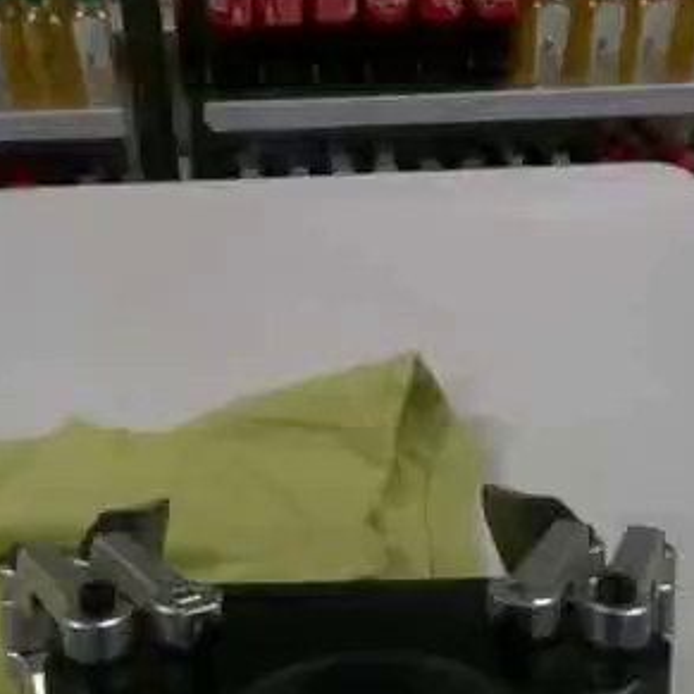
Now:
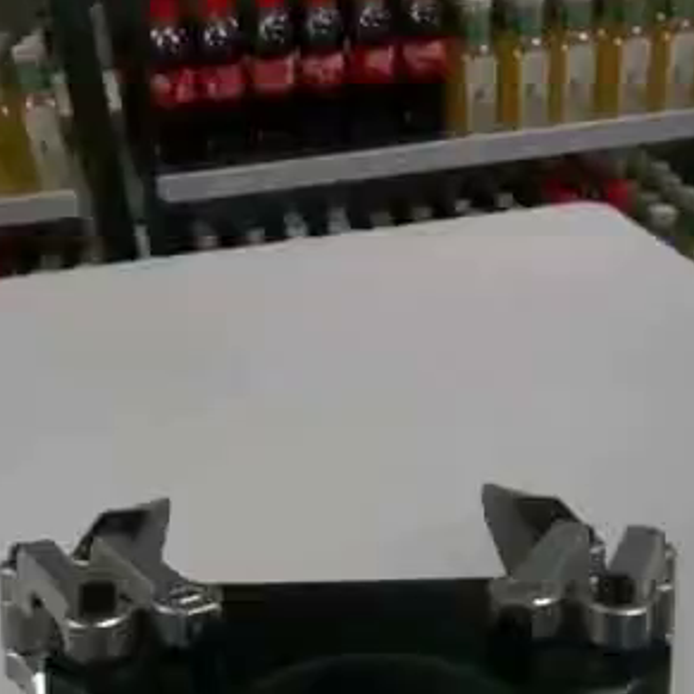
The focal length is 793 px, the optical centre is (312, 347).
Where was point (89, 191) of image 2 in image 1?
[134, 114]
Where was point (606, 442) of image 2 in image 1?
[670, 411]
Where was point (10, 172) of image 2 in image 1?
[55, 85]
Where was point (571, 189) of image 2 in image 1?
[633, 153]
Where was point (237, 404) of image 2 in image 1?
[277, 335]
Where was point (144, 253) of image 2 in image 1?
[184, 178]
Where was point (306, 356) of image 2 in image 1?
[352, 293]
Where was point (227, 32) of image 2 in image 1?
out of view
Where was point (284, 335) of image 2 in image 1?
[331, 269]
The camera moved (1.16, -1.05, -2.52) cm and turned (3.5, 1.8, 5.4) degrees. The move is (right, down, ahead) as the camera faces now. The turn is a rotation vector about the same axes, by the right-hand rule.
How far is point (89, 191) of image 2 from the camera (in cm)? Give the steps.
In image 1: (134, 114)
Lens distortion: small
Without the rotation = (134, 114) rotated by (-3.5, -1.8, -5.4) degrees = (92, 183)
Parallax in y = 183 − 191 = -8 px, too small to triangulate
Estimated depth ≈ 106.3 cm
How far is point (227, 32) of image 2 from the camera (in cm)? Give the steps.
In image 1: out of view, so can't triangulate
Estimated depth ≈ 110.3 cm
